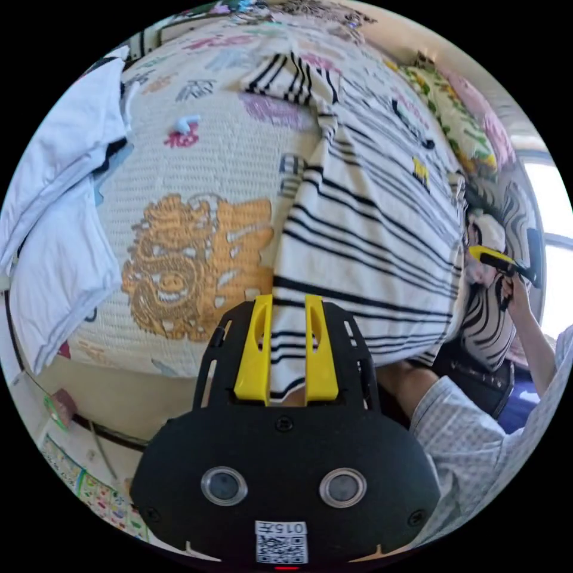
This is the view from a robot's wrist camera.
Based on this photo, what's the distance between the point at (289,283) and the point at (245,147), in cm?
19 cm
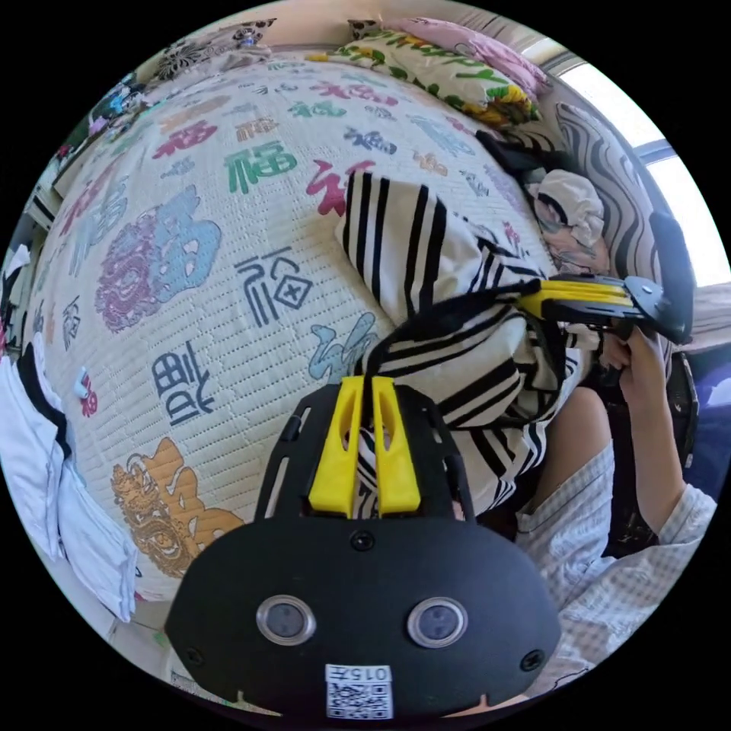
Based on this photo, what's the distance between the point at (540,238) and the point at (229,308), in cm?
62 cm
